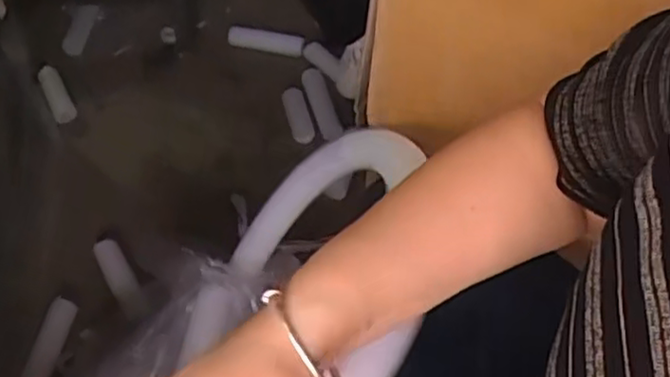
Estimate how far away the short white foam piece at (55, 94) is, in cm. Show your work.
Edge pixels: (45, 65), (69, 122)
Actual span ≈ 12.5 cm
Apparent span = sqrt((69 - 45)^2 + (122 - 65)^2) = 62 px
Focal length ≈ 680 px
Depth = focal length * actual span / apparent span = 680 * 12.5 / 62 = 137.1 cm
